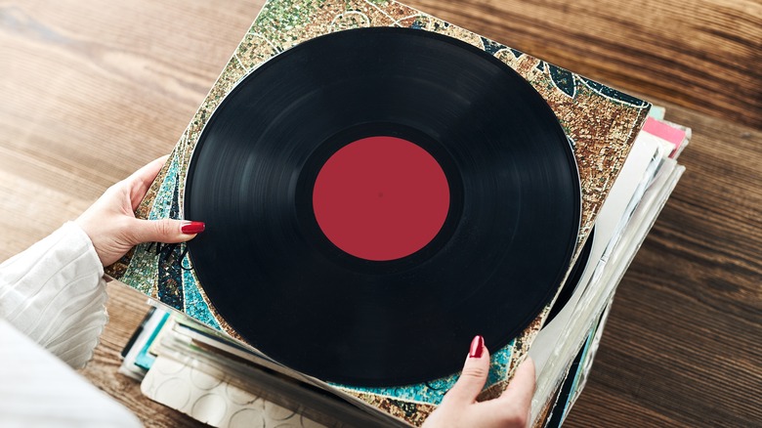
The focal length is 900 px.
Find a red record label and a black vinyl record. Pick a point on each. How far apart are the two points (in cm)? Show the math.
Red record label: pixel (381, 198), depth ≈ 67.7 cm
Black vinyl record: pixel (437, 265), depth ≈ 65.5 cm
Difference in the image plane ≈ 6.4 cm
Depth difference = 67.7 - 65.5 = 2.2 cm
Distance = √(difference in the image plane² + depth difference²) = √(6.4² + 2.2²) = 6.8 cm
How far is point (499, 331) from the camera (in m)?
0.640
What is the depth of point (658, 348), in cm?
85.6
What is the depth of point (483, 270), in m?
0.649
